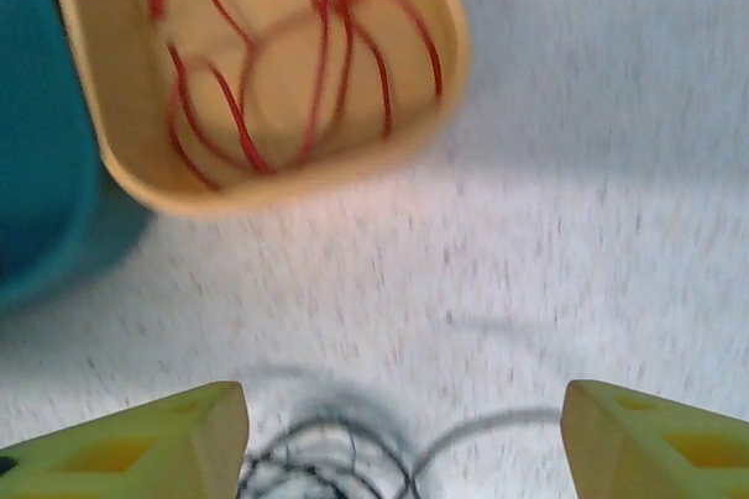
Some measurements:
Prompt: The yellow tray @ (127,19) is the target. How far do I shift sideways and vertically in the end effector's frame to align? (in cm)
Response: It's 14.3cm left and 5.9cm up in the gripper's frame.

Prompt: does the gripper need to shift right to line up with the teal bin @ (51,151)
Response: No.

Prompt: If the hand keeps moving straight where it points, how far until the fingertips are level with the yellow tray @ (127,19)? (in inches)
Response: The yellow tray @ (127,19) is 8.0in ahead.

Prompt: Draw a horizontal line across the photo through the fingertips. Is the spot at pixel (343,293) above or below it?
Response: The spot at pixel (343,293) appears above the fingertips in the photo.

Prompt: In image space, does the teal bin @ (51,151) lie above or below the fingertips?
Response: In the photo, the teal bin @ (51,151) is above the fingertips.

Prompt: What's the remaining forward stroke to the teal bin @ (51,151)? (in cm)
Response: Approximately 18.7cm.

